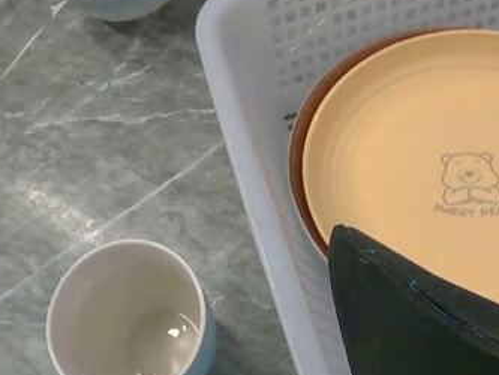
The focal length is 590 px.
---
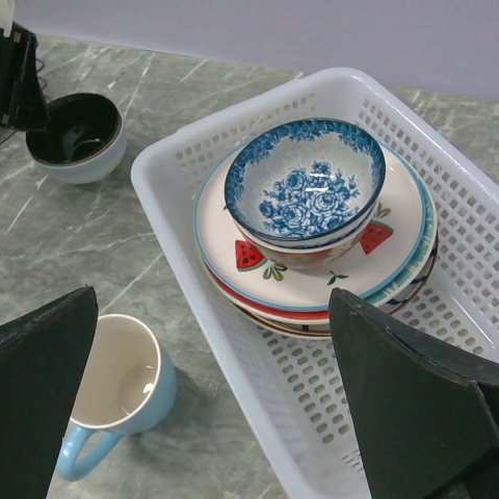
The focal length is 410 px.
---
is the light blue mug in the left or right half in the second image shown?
left
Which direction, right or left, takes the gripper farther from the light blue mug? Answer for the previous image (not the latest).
right
